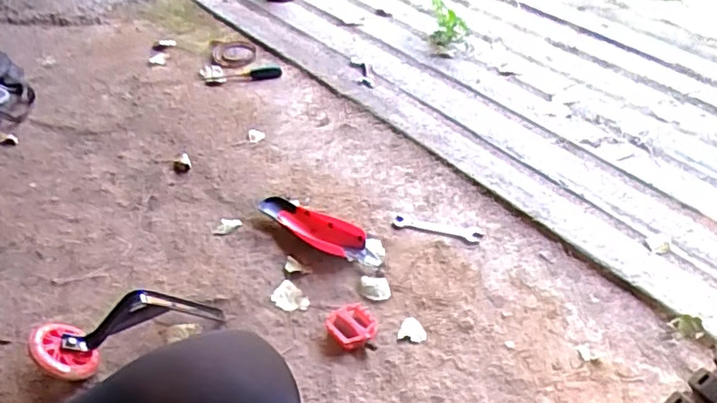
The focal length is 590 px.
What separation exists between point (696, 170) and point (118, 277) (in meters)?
1.210

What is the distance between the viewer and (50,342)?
2.981ft

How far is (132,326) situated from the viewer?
3.038 ft

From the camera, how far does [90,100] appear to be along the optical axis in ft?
5.279

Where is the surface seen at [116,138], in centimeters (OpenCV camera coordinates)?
(-61.2, -16.0, 148.8)

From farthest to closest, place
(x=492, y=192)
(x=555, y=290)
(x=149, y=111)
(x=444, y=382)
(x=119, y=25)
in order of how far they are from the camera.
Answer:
(x=119, y=25)
(x=149, y=111)
(x=492, y=192)
(x=555, y=290)
(x=444, y=382)

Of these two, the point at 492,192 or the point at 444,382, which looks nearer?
the point at 444,382

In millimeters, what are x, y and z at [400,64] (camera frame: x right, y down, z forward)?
(116, -376, 1621)

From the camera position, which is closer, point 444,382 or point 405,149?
point 444,382

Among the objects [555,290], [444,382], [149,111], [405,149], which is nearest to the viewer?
[444,382]

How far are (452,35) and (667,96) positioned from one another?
56.1 cm

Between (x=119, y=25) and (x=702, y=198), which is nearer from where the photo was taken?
(x=702, y=198)

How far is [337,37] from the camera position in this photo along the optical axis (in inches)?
72.52

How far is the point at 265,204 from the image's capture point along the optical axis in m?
1.225

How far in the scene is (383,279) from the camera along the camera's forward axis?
1.092 m

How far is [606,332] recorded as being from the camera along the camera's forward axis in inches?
39.71

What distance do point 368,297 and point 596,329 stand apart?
1.308ft

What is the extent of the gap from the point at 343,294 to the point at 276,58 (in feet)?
3.275

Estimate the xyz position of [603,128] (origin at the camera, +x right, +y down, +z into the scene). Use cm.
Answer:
(57.1, -17.1, 137.2)

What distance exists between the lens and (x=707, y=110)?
1.404 m

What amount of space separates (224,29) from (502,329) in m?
1.483

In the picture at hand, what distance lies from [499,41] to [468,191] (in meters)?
0.600

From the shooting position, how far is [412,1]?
1.808m
